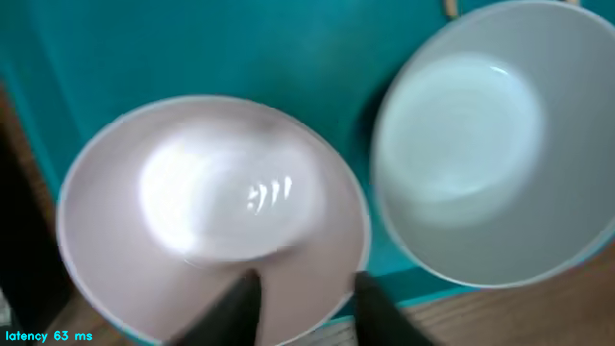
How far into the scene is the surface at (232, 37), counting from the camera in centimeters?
15.8
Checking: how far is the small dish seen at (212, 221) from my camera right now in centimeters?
15.9
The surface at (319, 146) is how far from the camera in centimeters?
14.0
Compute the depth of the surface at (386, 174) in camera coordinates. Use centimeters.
17.0
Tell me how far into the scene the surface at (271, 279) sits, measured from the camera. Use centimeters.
15.6
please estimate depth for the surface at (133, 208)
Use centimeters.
13.9
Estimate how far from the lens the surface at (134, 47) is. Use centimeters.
15.7
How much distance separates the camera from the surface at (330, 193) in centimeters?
14.7
